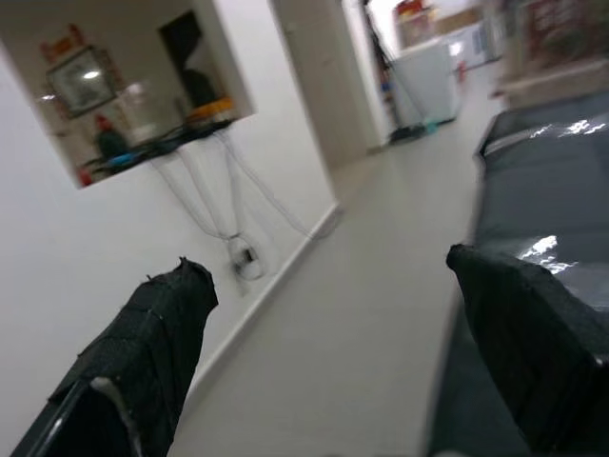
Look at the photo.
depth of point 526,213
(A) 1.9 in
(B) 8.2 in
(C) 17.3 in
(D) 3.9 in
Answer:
C
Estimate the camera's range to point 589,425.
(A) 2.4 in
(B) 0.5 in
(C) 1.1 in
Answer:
A
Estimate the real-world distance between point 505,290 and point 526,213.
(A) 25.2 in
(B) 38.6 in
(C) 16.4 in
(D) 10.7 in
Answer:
C
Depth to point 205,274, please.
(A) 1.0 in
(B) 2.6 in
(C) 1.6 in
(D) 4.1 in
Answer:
D
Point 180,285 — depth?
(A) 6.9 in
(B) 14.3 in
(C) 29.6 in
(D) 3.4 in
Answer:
D
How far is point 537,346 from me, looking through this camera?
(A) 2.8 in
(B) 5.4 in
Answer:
A
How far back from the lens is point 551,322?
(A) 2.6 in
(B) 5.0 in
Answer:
A
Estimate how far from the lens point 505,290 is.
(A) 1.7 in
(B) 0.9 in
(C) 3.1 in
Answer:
C
